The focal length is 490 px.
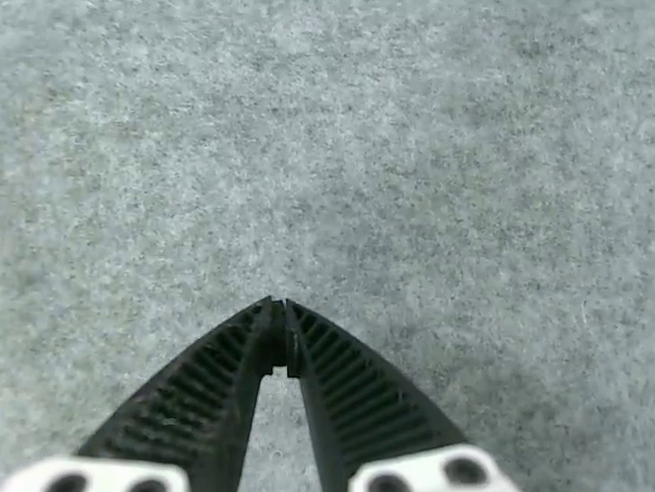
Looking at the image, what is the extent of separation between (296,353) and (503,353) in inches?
3.00

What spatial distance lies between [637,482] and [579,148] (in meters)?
0.108

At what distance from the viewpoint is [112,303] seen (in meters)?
0.161

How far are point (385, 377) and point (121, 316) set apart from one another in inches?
3.84

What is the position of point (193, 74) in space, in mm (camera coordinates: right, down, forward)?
(-45, -58, 166)

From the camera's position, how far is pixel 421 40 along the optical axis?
167 mm

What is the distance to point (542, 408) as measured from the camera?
0.522 ft

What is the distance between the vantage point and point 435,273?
16.1cm

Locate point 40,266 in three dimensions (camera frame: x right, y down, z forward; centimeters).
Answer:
(-9.4, 0.7, 16.2)

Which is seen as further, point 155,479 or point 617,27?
point 617,27

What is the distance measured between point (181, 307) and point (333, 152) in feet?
0.234

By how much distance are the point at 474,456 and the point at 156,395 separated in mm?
58

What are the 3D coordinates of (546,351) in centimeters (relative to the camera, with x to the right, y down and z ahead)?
(7.0, 3.3, 16.0)

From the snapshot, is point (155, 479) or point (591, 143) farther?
point (591, 143)

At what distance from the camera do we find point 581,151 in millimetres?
165

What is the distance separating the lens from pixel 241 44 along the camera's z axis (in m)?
0.167

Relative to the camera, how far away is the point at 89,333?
160mm

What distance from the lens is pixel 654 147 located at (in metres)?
0.166

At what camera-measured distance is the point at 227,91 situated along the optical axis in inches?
6.51

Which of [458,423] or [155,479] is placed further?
[458,423]
